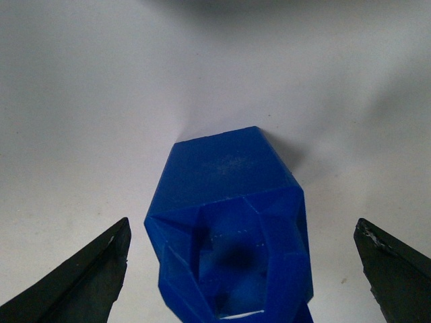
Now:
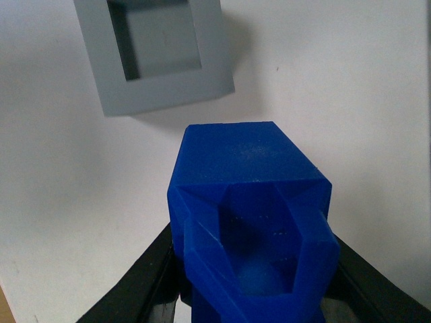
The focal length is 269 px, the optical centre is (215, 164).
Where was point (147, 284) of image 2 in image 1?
on the gripper
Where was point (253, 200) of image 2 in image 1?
moved
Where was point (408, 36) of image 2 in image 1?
out of view
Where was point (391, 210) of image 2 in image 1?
out of view
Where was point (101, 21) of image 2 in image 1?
out of view
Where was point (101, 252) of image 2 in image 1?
[72, 232]
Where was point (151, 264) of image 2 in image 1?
on the gripper
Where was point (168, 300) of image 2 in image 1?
on the gripper
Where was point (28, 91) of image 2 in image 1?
out of view
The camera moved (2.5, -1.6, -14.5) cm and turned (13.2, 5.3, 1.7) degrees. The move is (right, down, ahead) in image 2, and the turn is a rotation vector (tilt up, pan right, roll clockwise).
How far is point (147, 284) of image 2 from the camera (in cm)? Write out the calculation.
Same point in image 1: it moves with the camera, so can't triangulate
Estimated depth ≈ 6.5 cm
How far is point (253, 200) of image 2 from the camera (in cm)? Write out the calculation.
Same point in image 1: it moved, so can't triangulate
Estimated depth ≈ 7.3 cm
